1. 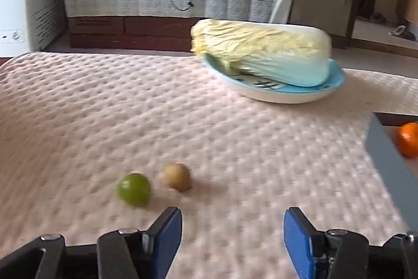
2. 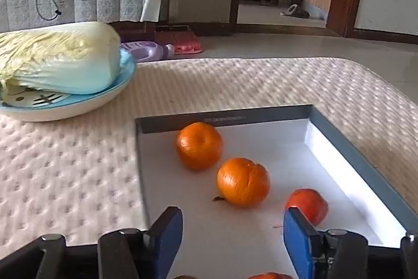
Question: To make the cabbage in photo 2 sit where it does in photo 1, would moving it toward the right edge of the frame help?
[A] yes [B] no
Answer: A

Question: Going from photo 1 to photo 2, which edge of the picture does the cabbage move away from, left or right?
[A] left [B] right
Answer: B

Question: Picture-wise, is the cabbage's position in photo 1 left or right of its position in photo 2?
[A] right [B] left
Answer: A

